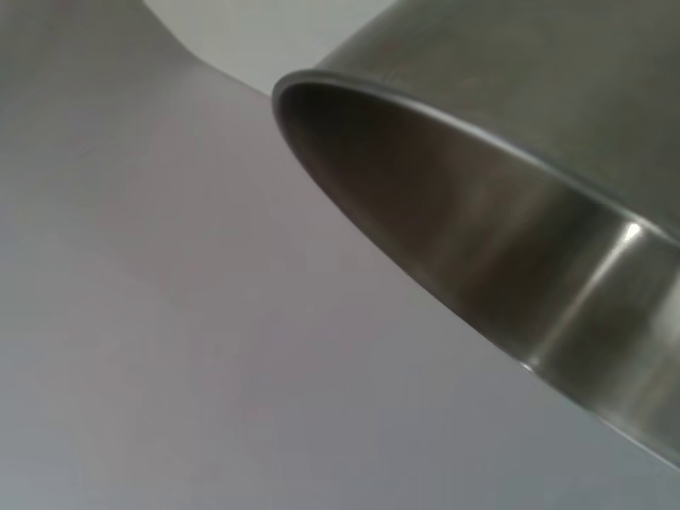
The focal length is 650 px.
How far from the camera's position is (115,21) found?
1.763 feet

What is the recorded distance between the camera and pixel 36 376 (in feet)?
1.452

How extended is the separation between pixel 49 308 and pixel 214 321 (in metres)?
0.122

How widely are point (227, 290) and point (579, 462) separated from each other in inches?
9.42

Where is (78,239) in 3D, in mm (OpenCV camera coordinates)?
(-185, -13, 473)

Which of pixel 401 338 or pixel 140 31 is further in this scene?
pixel 140 31

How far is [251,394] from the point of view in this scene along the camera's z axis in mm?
414

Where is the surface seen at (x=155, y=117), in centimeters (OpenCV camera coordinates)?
(-13.6, -10.8, 49.9)

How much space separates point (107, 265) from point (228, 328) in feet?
0.344

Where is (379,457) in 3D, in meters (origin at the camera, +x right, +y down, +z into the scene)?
(0.028, 0.119, 0.386)

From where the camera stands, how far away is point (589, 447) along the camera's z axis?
34.6 centimetres

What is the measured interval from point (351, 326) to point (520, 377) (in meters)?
0.107

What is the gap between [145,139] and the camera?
49.3cm

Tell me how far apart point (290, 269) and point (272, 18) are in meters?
0.162

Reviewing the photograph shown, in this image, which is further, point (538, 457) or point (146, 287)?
point (146, 287)

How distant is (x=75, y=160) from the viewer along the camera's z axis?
0.497 meters

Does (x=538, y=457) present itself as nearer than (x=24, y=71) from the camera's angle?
Yes

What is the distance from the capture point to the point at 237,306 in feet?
1.429

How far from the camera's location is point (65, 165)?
49.8cm

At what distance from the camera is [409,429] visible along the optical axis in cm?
38.8

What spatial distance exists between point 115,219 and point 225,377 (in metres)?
0.148
